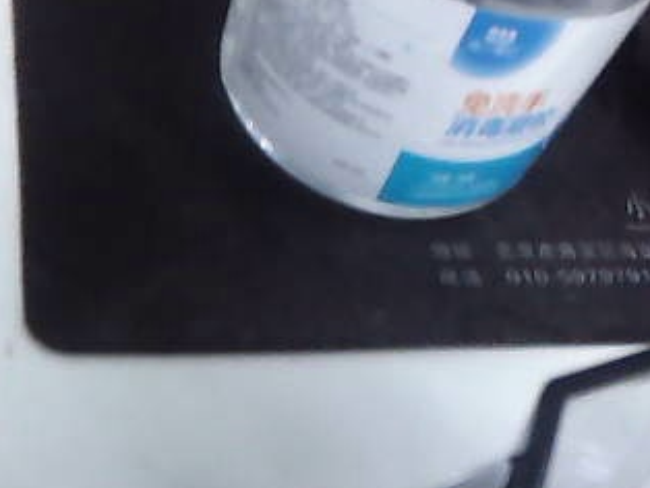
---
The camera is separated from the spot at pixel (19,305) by 18 cm.
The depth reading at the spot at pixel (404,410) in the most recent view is 20 cm.
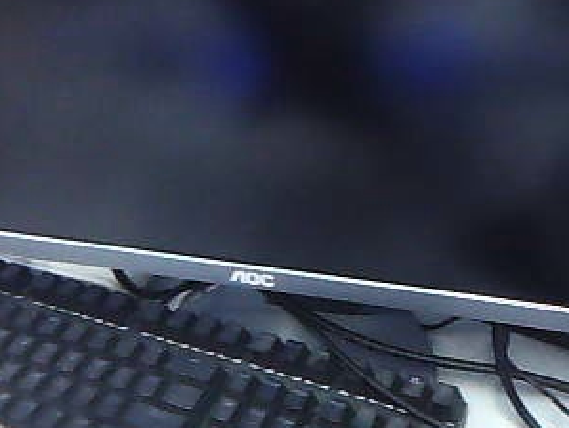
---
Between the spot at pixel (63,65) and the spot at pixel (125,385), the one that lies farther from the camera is the spot at pixel (125,385).
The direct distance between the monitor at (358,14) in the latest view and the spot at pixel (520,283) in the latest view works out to 16 cm.
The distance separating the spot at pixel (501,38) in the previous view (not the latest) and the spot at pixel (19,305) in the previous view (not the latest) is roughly 11 cm.
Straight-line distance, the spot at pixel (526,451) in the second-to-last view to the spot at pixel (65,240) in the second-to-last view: 11 cm.
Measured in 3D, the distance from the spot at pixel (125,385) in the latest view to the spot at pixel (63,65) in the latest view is 21 cm.
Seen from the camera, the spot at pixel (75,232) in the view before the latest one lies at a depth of 20 cm.
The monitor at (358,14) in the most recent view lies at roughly 37 cm from the camera.
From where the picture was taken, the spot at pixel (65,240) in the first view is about 20 cm away.
